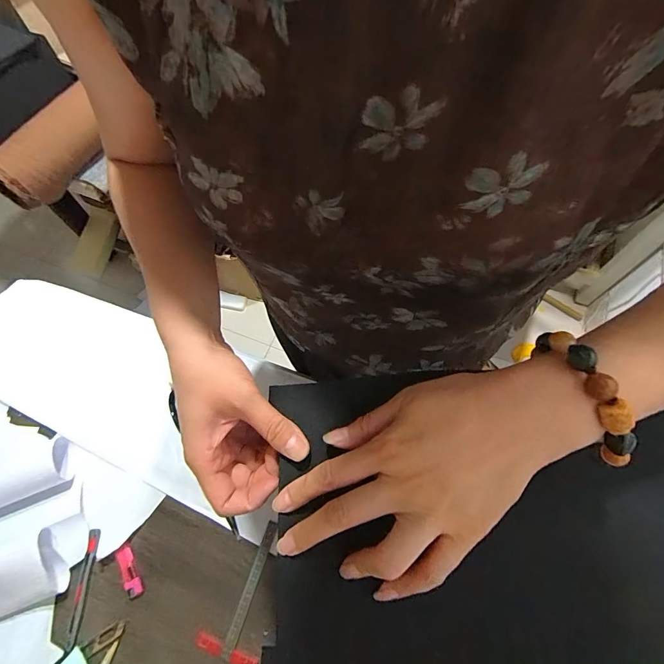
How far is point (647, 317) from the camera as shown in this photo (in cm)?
22.8

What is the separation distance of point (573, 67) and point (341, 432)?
22.1 centimetres

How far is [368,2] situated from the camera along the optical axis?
5.12 inches

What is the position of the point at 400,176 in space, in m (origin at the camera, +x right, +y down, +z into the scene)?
(0.035, -0.079, 0.187)

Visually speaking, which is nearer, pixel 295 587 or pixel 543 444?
pixel 543 444

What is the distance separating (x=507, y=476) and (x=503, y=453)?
0.046 feet

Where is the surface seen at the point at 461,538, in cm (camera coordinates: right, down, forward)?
(7.2, 11.5, 20.4)

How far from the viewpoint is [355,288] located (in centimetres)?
27.1

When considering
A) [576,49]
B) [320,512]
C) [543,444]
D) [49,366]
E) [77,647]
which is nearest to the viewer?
[576,49]

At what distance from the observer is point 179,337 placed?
27.7cm

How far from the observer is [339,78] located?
0.493 ft

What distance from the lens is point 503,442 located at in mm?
201

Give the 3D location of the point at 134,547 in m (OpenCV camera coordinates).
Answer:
(-0.290, 0.316, 0.527)

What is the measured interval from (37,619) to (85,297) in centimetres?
62.3

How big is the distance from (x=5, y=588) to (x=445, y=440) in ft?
2.109

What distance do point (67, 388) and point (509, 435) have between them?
0.979m

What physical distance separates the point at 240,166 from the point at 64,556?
0.622 m

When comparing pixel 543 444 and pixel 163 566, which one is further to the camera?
pixel 163 566

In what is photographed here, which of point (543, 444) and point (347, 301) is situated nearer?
point (543, 444)

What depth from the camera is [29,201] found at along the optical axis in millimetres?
782

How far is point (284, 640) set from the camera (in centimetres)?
48.2

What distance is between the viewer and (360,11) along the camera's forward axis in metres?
0.132

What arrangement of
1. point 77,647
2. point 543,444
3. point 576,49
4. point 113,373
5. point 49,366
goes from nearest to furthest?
point 576,49 < point 543,444 < point 77,647 < point 49,366 < point 113,373
